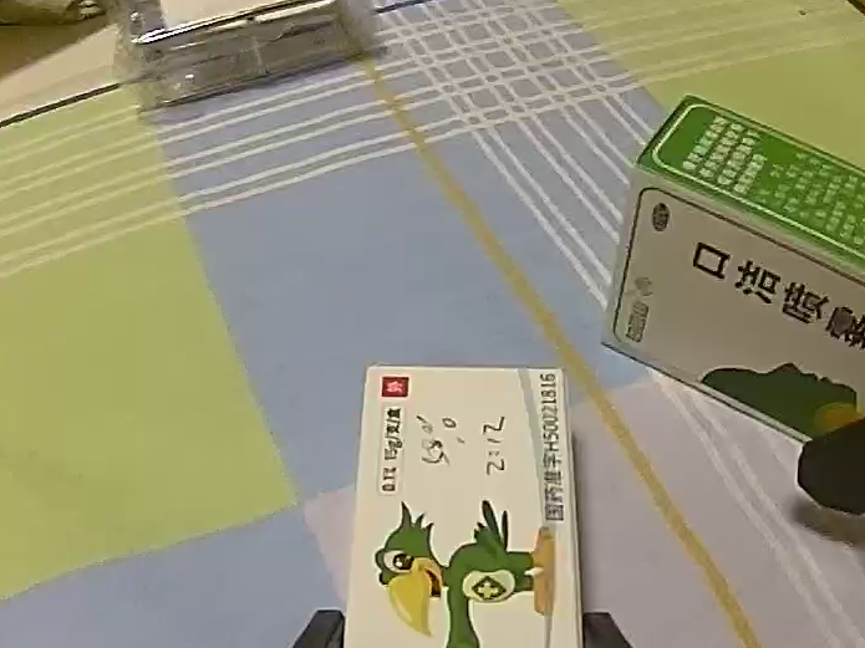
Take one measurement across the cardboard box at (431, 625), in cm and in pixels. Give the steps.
True size ≈ 3.7 cm
Edges: (347, 623), (580, 629)
Size in pixels = √((580 − 347)² + (629 − 623)²) = 233 px
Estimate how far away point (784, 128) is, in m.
0.27
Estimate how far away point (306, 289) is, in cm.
22.4
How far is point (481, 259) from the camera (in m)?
0.23
